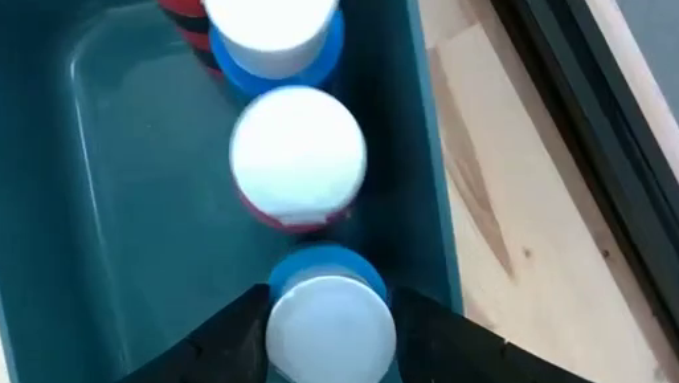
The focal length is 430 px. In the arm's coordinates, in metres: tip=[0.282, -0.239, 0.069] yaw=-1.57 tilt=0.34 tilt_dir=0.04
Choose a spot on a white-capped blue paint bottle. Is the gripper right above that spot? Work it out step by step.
White-capped blue paint bottle: pixel (330, 326)
Spot straight below the gripper: (334, 303)
Gap right in the image: about -0.003 m
Gap up in the image: about -0.001 m
Image right, in the arm's axes = (cos(yaw), sin(yaw)) = (cos(-1.57), sin(-1.57)) = (0.001, -1.000)
Image up, in the arm's axes = (-sin(yaw), cos(yaw)) = (1.000, 0.001)
Move = gap right * image right + gap up * image up = -0.003 * (0.001, -1.000) + (-0.001) * (1.000, 0.001) = (-0.001, 0.003) m
Goal = tip + move = (0.282, -0.239) + (-0.001, 0.003) = (0.281, -0.236) m
Length of the move = sqrt((-0.001)^2 + 0.003^2) = 0.003 m
Lined up (within 0.02 m)? 0.003 < 0.02, so yes
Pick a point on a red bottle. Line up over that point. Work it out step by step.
Red bottle: pixel (299, 157)
Spot straight below the gripper: (334, 303)
Gap right in the image: about -0.009 m
Gap up in the image: about 0.033 m
Image right, in the arm's axes = (cos(yaw), sin(yaw)) = (cos(-1.57), sin(-1.57)) = (0.001, -1.000)
Image up, in the arm's axes = (-sin(yaw), cos(yaw)) = (1.000, 0.001)
Move = gap right * image right + gap up * image up = -0.009 * (0.001, -1.000) + 0.033 * (1.000, 0.001) = (0.033, 0.009) m
Goal = tip + move = (0.282, -0.239) + (0.033, 0.009) = (0.315, -0.230) m
Length of the move = sqrt(0.033^2 + 0.009^2) = 0.034 m
Lined up already (within 0.02 m)? 0.034 >= 0.02, so no
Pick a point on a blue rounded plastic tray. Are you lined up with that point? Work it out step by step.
Blue rounded plastic tray: pixel (43, 188)
Spot straight below the gripper: (334, 303)
Gap right in the image: about -0.110 m
Gap up in the image: about 0.032 m
Image right, in the arm's axes = (cos(yaw), sin(yaw)) = (cos(-1.57), sin(-1.57)) = (0.001, -1.000)
Image up, in the arm's axes = (-sin(yaw), cos(yaw)) = (1.000, 0.001)
Move = gap right * image right + gap up * image up = -0.110 * (0.001, -1.000) + 0.032 * (1.000, 0.001) = (0.032, 0.110) m
Goal = tip + move = (0.282, -0.239) + (0.032, 0.110) = (0.314, -0.129) m
Length of the move = sqrt(0.032^2 + 0.110^2) = 0.115 m
Lined up (within 0.02 m)? 0.115 >= 0.02, so no
